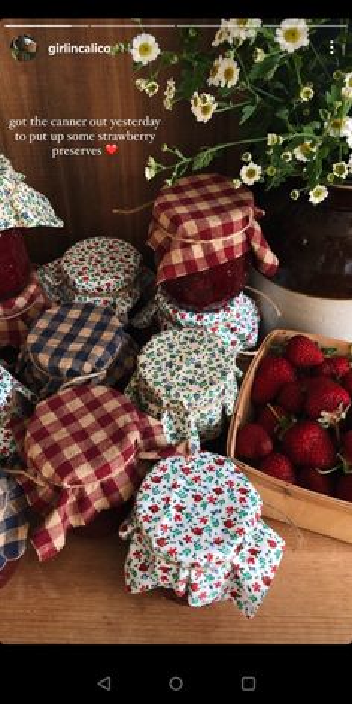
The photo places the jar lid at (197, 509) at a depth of sixty centimetres.
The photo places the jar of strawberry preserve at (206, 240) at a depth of sixty-six centimetres.
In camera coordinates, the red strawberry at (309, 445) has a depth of sixty-five centimetres.
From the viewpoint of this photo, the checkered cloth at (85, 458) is sixty centimetres away.
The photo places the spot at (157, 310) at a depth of seventy-five centimetres.
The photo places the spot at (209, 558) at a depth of fifty-seven centimetres.
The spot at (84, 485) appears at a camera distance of fifty-nine centimetres.
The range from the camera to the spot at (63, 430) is sixty-two centimetres.
